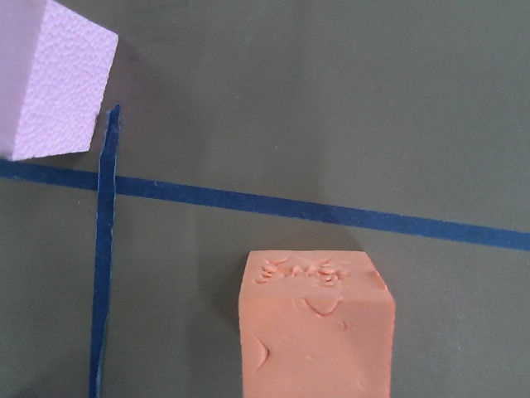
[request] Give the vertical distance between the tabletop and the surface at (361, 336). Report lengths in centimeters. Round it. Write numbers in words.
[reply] Six centimetres.
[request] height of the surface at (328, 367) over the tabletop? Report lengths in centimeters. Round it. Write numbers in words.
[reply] Six centimetres.
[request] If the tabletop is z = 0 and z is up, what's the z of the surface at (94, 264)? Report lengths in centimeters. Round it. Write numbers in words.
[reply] Zero centimetres.
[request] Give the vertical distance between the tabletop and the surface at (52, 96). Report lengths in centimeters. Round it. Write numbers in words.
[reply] Four centimetres.
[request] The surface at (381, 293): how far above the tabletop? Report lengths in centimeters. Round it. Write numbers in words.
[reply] Five centimetres.
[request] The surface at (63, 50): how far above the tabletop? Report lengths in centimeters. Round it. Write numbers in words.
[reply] Four centimetres.
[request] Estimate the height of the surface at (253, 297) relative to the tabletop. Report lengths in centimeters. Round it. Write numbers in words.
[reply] Six centimetres.
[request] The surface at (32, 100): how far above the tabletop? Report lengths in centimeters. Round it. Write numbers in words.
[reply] Six centimetres.
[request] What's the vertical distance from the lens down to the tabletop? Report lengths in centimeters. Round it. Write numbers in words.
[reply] Twenty centimetres.
